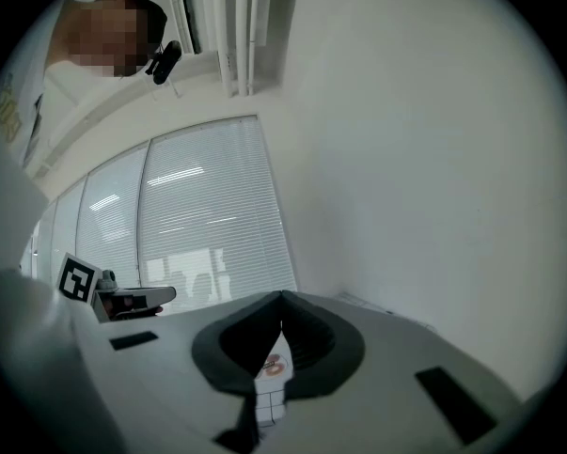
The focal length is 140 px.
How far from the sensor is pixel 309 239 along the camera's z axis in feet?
2.92

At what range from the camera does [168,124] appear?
3.142 feet

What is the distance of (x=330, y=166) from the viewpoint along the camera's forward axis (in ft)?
2.46

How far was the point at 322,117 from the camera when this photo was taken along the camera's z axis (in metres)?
0.67

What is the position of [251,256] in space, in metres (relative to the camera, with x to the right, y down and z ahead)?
(-0.198, 0.182, 0.860)

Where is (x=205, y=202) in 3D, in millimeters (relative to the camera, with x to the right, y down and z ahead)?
(-533, -166, 888)

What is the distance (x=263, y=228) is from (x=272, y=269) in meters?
0.26

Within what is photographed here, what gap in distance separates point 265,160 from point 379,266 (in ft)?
3.25

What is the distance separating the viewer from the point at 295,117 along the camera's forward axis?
1.01 metres

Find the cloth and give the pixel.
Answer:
[268, 399]

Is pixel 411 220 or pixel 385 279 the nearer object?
pixel 411 220

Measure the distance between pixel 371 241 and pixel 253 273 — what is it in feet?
2.20

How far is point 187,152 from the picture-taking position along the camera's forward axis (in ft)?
3.09

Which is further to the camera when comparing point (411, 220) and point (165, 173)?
point (165, 173)

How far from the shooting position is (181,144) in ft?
3.12

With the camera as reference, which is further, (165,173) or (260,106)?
(260,106)

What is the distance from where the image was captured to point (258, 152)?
1.02 m

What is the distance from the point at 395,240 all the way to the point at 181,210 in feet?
3.92
